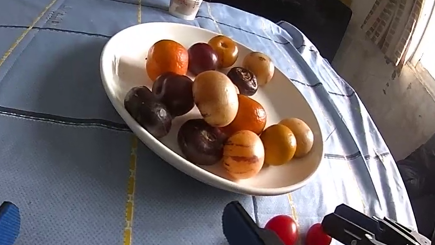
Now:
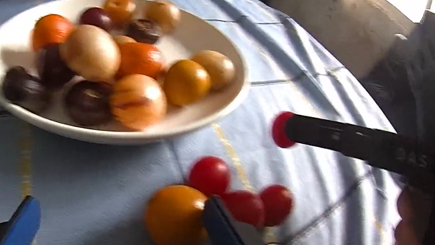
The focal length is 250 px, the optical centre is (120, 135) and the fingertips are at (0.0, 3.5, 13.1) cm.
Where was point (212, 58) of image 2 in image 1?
[300, 128]
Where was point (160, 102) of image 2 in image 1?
[262, 161]
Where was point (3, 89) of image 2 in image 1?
[127, 106]
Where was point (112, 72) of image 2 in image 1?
[229, 122]
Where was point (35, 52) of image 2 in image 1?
[150, 73]
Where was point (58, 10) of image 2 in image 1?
[171, 35]
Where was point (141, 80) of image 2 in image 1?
[253, 139]
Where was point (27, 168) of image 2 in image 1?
[132, 188]
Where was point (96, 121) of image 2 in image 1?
[205, 162]
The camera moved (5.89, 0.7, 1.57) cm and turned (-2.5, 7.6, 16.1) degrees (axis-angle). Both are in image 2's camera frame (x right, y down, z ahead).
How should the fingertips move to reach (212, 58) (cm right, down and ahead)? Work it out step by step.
Same point in image 1: (300, 128)
Lens distortion: too large to triangulate
Estimated depth ≈ 20.2 cm
Right of the camera ≈ 8.0 cm
Down from the camera ≈ -6.8 cm
Offset = (right, down, depth) − fingertips = (8.0, -6.8, 20.2) − (0.0, 3.5, 13.1) = (8.0, -10.3, 7.1) cm
Between the fingers? no
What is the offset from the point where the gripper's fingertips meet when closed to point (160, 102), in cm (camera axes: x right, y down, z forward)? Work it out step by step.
Same point in image 1: (262, 161)
Lens distortion: too large to triangulate
Estimated depth ≈ 16.5 cm
Right of the camera = (x − centre x) × depth ÷ focal length = (160 − 120) × 16.5 ÷ 250 = 2.6 cm
Down from the camera = (y − centre y) × depth ÷ focal length = (102 − 135) × 16.5 ÷ 250 = -2.2 cm
Offset = (right, down, depth) − fingertips = (2.6, -2.2, 16.5) − (0.0, 3.5, 13.1) = (2.6, -5.7, 3.4) cm
Between the fingers? no
